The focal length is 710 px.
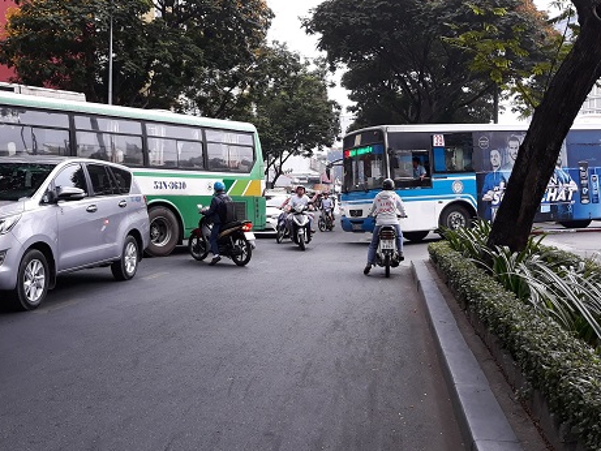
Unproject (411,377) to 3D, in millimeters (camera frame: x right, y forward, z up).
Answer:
(841, 5460, -1155)

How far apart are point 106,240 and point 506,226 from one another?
5.27 metres

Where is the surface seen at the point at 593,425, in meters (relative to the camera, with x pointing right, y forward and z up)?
(1.15, 2.84, -0.78)

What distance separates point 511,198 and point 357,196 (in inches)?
438

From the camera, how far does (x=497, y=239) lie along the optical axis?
8.16 m

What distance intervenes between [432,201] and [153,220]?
7.64 m

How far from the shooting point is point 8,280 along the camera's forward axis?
7.44 metres

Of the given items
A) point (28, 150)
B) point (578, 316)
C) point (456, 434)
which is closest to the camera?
point (456, 434)

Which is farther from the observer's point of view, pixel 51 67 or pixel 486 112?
pixel 486 112

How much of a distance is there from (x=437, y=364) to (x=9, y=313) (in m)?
4.65

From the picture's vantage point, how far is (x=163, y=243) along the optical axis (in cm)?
1517

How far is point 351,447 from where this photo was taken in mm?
3901

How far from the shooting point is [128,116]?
14639 mm

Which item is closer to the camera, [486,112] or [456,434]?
[456,434]

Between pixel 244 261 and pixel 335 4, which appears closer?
pixel 244 261

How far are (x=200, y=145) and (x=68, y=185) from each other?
301 inches

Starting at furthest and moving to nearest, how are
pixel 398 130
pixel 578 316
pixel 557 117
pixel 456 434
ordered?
1. pixel 398 130
2. pixel 557 117
3. pixel 578 316
4. pixel 456 434

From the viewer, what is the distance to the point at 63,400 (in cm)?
458

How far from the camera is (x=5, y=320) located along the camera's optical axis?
24.0 ft

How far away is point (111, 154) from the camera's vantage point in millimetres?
14153

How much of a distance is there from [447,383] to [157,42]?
18.5 metres

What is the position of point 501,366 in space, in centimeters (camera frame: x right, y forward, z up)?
(139, 500, -98)

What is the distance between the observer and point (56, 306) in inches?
324
